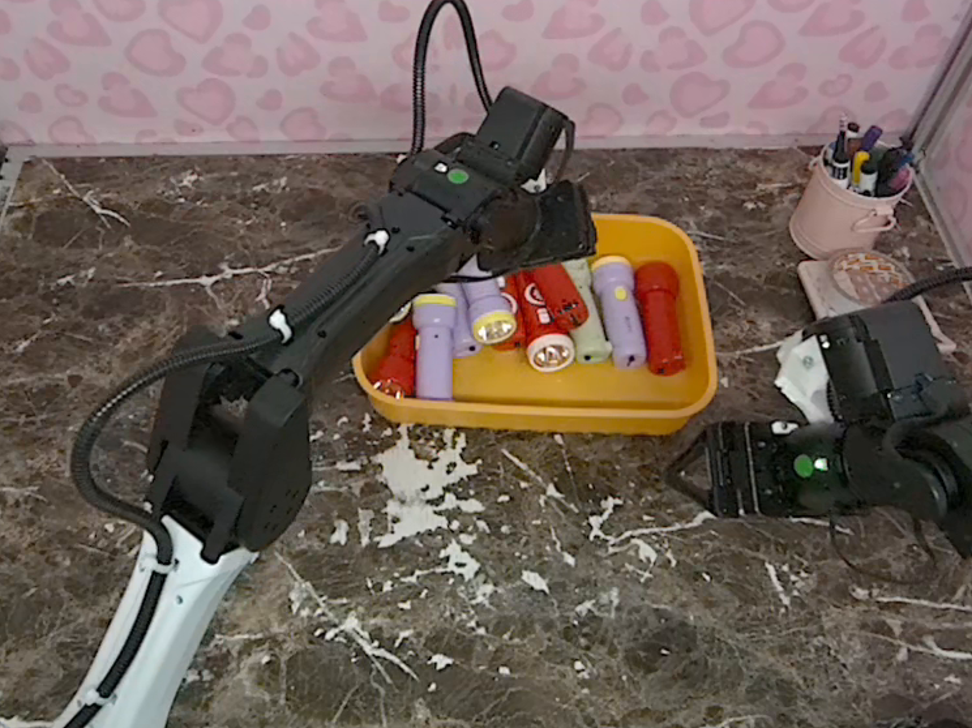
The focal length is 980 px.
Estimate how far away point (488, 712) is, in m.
0.816
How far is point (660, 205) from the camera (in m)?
1.170
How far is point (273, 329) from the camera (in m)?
0.595
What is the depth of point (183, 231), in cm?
115.4
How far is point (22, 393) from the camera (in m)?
1.015
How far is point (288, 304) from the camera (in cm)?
62.2
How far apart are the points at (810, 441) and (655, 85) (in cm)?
63.2
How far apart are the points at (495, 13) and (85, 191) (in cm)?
53.8
